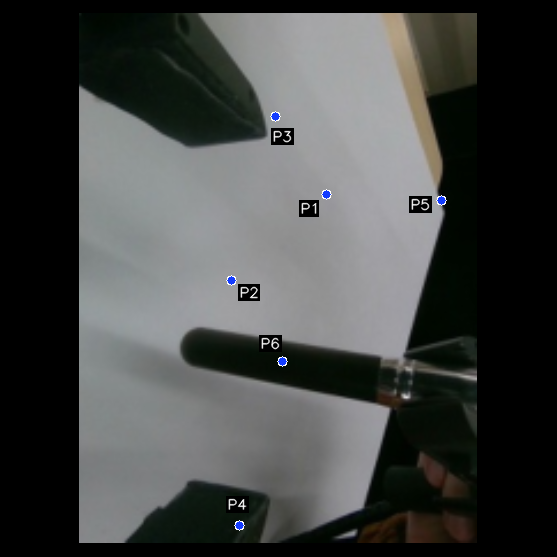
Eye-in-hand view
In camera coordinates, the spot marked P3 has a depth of 259 millimetres.
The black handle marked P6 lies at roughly 128 millimetres from the camera.
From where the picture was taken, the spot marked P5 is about 1278 millimetres away.
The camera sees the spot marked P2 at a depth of 243 millimetres.
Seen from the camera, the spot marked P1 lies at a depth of 321 millimetres.
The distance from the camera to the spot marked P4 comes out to 75 millimetres.
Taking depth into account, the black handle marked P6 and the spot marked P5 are 1323 millimetres apart.
